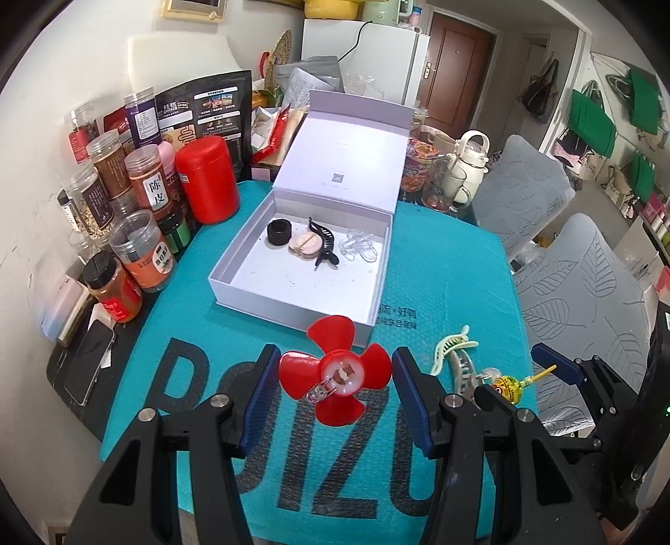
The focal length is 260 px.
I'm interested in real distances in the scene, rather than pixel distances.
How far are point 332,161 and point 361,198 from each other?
3.76 inches

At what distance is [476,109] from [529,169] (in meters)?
3.172

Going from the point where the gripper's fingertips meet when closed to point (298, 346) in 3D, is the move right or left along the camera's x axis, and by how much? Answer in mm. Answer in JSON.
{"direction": "left", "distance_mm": 45}

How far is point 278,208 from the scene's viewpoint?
467mm

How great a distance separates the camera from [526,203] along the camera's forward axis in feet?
1.984

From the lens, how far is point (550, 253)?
0.428 meters

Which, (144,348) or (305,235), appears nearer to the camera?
(144,348)

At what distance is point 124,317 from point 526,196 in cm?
103.8

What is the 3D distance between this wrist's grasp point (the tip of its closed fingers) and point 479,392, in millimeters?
106

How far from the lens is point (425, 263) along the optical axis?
43.7 centimetres

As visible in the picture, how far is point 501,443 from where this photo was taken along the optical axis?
0.056 m

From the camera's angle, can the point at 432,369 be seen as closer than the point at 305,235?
Yes

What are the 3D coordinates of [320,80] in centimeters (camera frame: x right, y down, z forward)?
(-3.2, -51.2, 50.1)

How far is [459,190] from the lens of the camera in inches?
19.52

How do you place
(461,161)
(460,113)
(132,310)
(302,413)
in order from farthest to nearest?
(460,113), (461,161), (132,310), (302,413)

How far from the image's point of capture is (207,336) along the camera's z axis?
0.318 meters

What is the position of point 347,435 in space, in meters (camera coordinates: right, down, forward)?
(0.016, 0.177, 0.262)

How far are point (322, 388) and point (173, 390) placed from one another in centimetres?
27.9

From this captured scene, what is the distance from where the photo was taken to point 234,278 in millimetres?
375

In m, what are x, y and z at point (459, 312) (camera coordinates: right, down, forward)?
(0.205, 0.046, 0.381)

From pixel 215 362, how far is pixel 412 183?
21.85 inches

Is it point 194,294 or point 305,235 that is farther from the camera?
point 305,235

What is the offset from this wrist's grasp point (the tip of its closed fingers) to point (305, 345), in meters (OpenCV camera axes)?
(-0.036, 0.046, 0.198)

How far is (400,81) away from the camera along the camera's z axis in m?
0.778

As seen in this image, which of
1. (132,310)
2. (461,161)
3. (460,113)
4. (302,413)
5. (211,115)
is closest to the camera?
(302,413)

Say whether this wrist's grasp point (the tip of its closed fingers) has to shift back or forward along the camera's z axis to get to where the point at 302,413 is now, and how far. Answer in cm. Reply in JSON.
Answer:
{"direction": "forward", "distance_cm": 14.3}

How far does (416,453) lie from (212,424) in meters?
0.285
